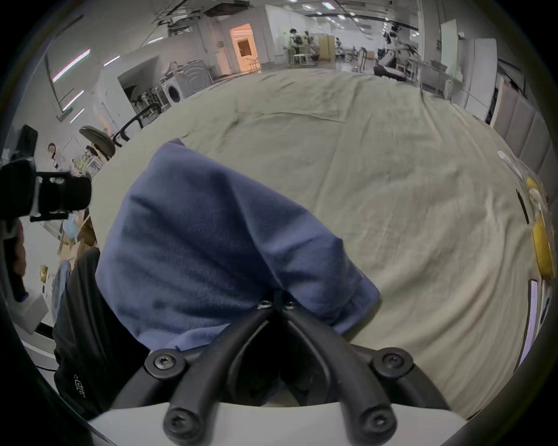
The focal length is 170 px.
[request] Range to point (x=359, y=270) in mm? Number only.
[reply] 110
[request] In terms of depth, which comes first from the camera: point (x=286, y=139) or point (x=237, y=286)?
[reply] point (x=237, y=286)
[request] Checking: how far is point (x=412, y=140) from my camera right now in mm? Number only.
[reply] 183
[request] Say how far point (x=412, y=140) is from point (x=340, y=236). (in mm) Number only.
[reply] 222
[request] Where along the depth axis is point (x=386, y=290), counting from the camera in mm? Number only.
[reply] 100
